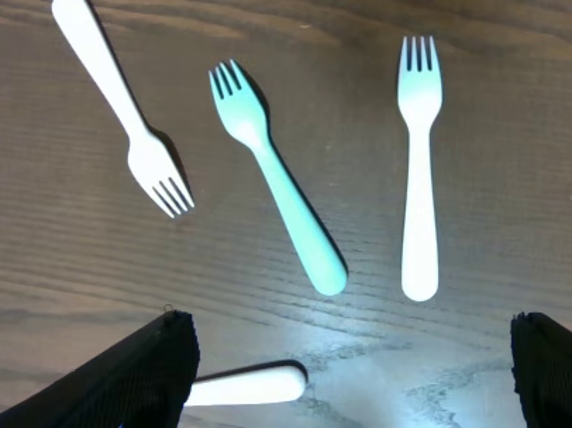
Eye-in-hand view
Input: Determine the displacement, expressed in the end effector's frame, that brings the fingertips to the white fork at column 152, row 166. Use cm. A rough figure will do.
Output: 12 cm left; 5 cm down; 19 cm forward
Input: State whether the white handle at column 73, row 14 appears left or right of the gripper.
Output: left
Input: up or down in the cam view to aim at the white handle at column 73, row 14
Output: up
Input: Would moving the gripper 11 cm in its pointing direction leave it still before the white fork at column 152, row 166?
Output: yes
